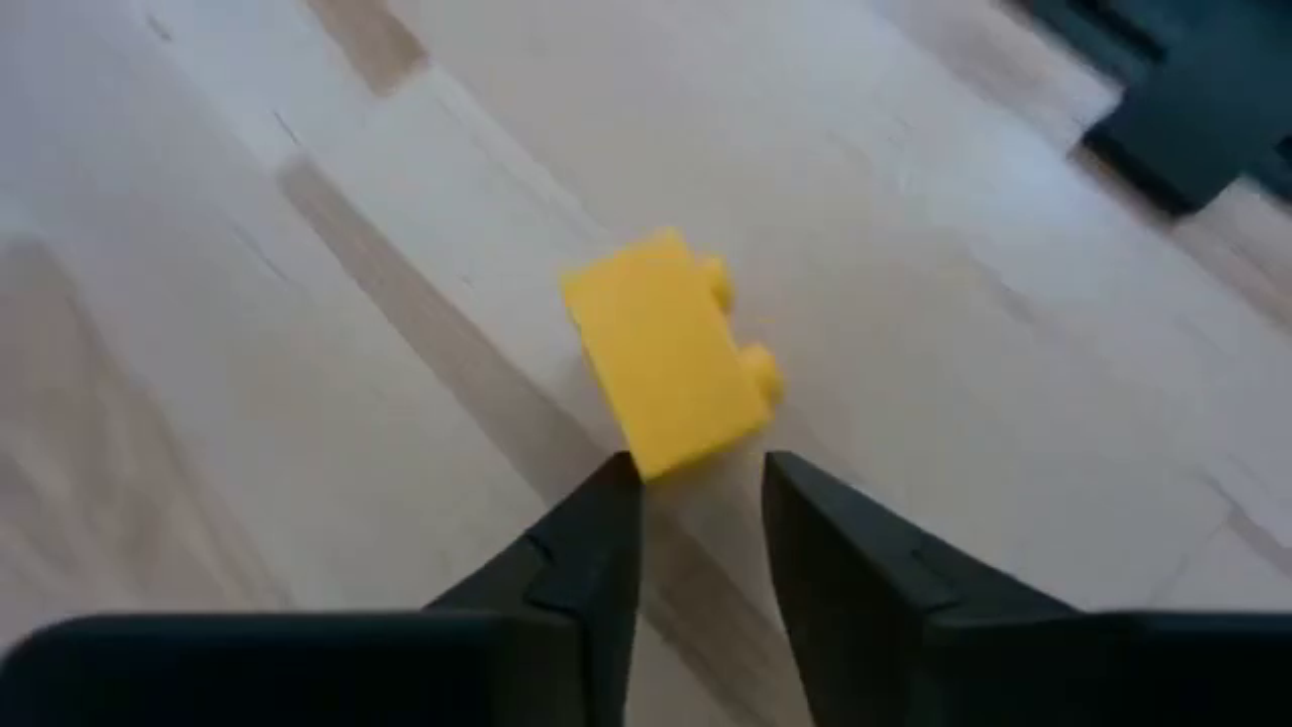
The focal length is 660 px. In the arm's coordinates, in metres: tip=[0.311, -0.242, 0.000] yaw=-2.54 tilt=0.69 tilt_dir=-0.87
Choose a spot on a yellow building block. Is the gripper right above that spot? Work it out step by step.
Yellow building block: at (667, 378)
Spot straight below the gripper: (710, 483)
Gap right in the picture: about -0.006 m
Gap up in the picture: about 0.011 m
Picture right, in the arm's axes = (cos(yaw), sin(yaw)) = (cos(-2.54), sin(-2.54)) = (-0.824, -0.566)
Picture up, in the arm's axes = (-sin(yaw), cos(yaw)) = (0.566, -0.824)
Move = gap right * picture right + gap up * picture up = -0.006 * (-0.824, -0.566) + 0.011 * (0.566, -0.824) = (0.011, -0.006) m
New position = tip + move = (0.311, -0.242) + (0.011, -0.006) = (0.322, -0.248) m
Length of the move = sqrt(0.011^2 + (-0.006)^2) = 0.013 m
Lined up (within 0.02 m)? 0.013 < 0.02, so yes
